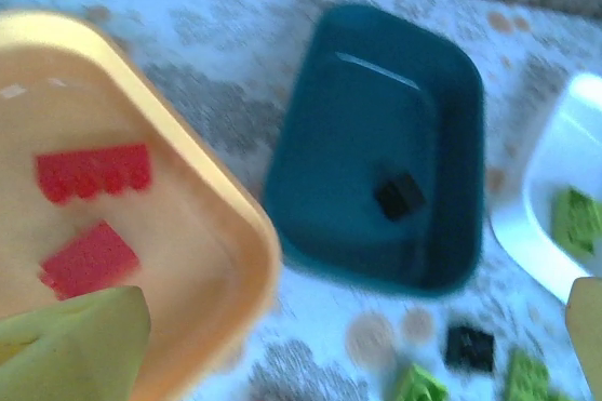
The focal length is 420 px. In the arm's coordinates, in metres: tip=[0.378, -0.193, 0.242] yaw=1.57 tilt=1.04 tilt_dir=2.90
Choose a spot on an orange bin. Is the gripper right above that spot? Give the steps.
Orange bin: at (201, 238)
Where the gripper would land: (228, 368)
Gap right in the picture ≈ -0.030 m
Gap up in the picture ≈ 0.082 m
Picture right, in the arm's axes = (cos(yaw), sin(yaw)) = (cos(1.57), sin(1.57)) = (0.001, 1.000)
Picture up, in the arm's axes = (-sin(yaw), cos(yaw)) = (-1.000, 0.001)
Move = gap right * picture right + gap up * picture up = -0.030 * (0.001, 1.000) + 0.082 * (-1.000, 0.001) = (-0.082, -0.030) m
Target = tip + move = (0.378, -0.193) + (-0.082, -0.030) = (0.296, -0.223) m
Distance to move = sqrt((-0.082)^2 + (-0.030)^2) = 0.087 m
Lined up (within 0.02 m)? 0.087 >= 0.02, so no
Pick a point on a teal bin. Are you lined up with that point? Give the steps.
Teal bin: at (374, 189)
Where the gripper would land: (228, 368)
Gap right in the picture ≈ 0.106 m
Gap up in the picture ≈ 0.141 m
Picture right, in the arm's axes = (cos(yaw), sin(yaw)) = (cos(1.57), sin(1.57)) = (0.001, 1.000)
Picture up, in the arm's axes = (-sin(yaw), cos(yaw)) = (-1.000, 0.001)
Move = gap right * picture right + gap up * picture up = 0.106 * (0.001, 1.000) + 0.141 * (-1.000, 0.001) = (-0.141, 0.106) m
Target = tip + move = (0.378, -0.193) + (-0.141, 0.106) = (0.237, -0.087) m
Distance to move = sqrt((-0.141)^2 + 0.106^2) = 0.176 m
Lined up (within 0.02 m)? 0.176 >= 0.02, so no
